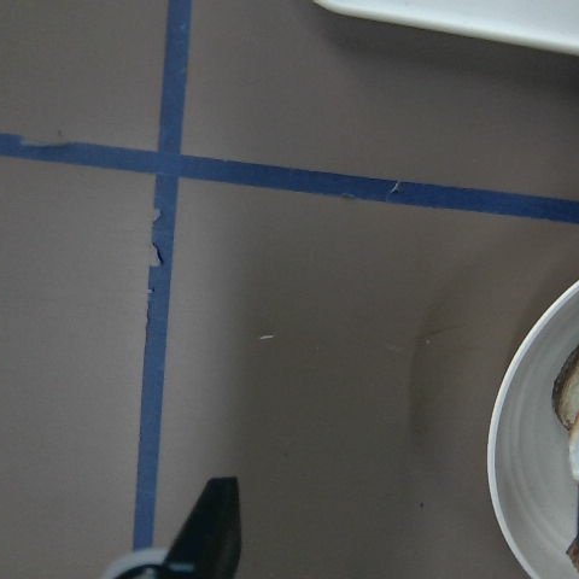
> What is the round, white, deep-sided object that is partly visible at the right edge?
A bowl
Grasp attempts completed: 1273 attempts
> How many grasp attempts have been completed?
1273 attempts
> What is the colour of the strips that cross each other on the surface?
Blue
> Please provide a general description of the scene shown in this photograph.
The photograph shows a brownish-grey surface viewed from above, with crossing strips of tape dividing it into sections. White containers are partly visible at the upper right and along the right edge, the latter holding some brown and white items. A dark, blurred part of what appears to be the gripper intrudes at the bottom left.
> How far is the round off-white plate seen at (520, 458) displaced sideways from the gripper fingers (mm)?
right 60 millimeters
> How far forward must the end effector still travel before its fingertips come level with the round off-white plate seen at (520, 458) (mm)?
94 millimeters
